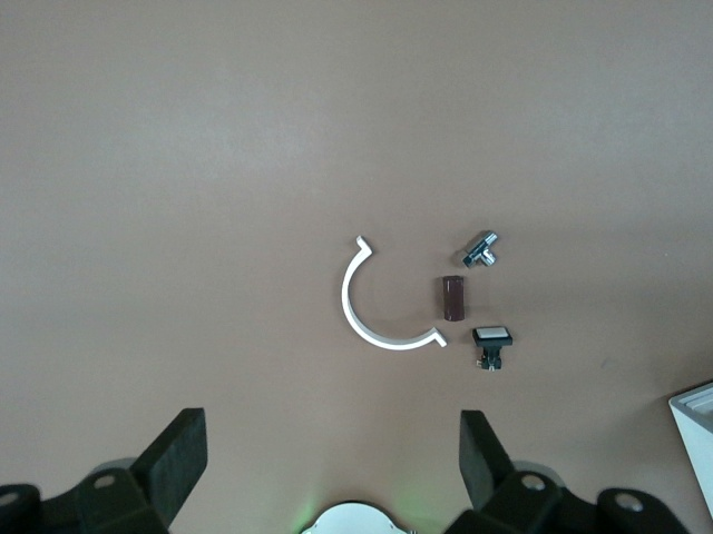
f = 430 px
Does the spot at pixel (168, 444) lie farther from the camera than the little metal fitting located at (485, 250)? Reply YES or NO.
NO.
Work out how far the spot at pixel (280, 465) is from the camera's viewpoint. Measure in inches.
~28.0 inches.
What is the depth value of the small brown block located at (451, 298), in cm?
~60.8 centimeters.
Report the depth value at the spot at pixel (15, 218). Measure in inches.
~25.3 inches.
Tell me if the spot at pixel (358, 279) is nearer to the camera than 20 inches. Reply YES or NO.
NO.
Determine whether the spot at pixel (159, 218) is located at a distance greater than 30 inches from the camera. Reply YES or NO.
NO.
